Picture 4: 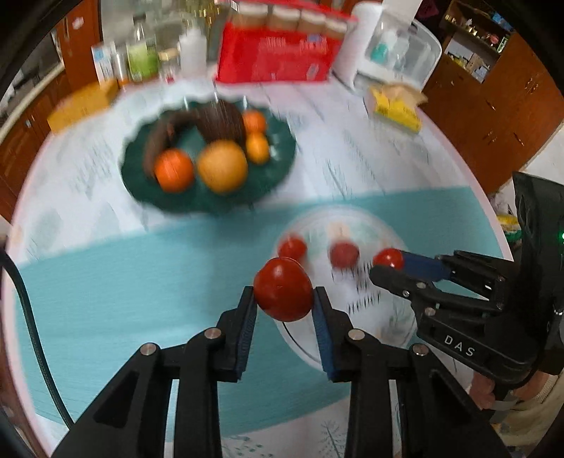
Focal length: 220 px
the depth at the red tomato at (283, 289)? Its depth is about 106 mm.
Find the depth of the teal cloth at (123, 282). About 181 mm.
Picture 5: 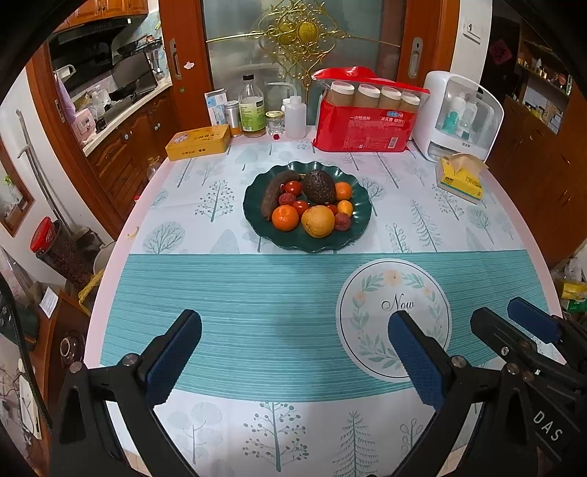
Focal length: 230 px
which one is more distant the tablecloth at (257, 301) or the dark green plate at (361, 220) The dark green plate is more distant.
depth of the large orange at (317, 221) Around 354 mm.
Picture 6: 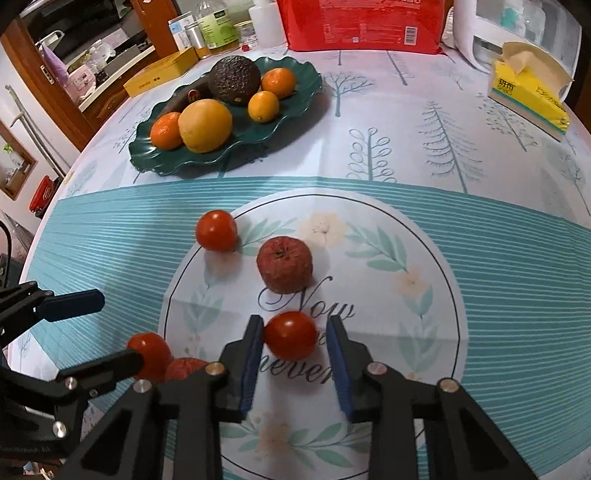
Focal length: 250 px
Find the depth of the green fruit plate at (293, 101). Roughly 230 mm from the viewpoint.
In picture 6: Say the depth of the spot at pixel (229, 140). Approximately 222 mm.
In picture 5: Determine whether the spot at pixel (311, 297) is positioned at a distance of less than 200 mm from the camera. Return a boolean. false
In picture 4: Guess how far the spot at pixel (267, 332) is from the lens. I'd say 193 mm.
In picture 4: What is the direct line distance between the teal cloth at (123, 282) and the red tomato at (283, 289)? Best guess: 183 mm.
